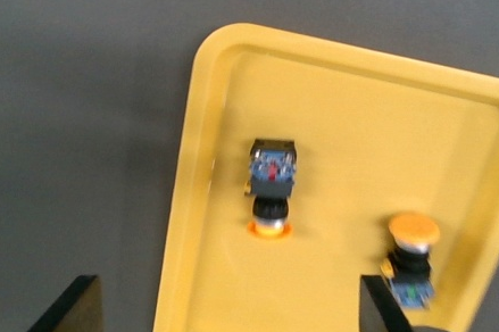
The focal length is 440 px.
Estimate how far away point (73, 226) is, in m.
0.41
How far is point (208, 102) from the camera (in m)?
0.33
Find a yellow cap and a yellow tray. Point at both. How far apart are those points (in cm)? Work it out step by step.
Yellow cap: at (410, 227), depth ≈ 35.0 cm
Yellow tray: at (396, 134), depth ≈ 35.1 cm
Offset across the image ≈ 7.5 cm
Depth offset = 35.1 − 35.0 = 0.1 cm
Total distance = √(offset across the image² + depth offset²) = √(7.5² + 0.1²) = 7.5 cm
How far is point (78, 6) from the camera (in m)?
0.34
